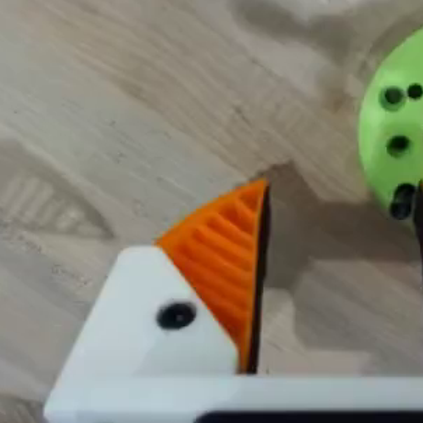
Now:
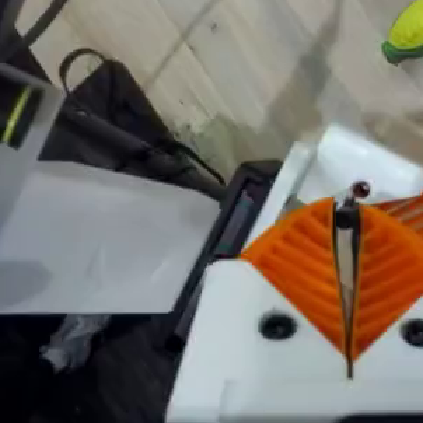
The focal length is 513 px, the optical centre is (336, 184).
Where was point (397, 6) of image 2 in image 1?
out of view
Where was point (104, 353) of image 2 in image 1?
out of view
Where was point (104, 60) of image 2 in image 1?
out of view
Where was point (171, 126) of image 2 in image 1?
out of view
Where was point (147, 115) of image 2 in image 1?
out of view
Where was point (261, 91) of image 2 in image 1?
out of view
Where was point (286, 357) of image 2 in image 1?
on the gripper
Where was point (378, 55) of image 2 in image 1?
out of view
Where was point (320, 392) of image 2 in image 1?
on the gripper
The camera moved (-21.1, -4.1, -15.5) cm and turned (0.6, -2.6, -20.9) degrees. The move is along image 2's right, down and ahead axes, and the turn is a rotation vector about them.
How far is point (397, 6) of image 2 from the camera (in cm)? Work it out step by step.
Same point in image 1: out of view, so can't triangulate
Estimated depth ≈ 38.7 cm
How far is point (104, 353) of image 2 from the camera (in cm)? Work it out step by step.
Same point in image 1: out of view, so can't triangulate
Estimated depth ≈ 165.1 cm
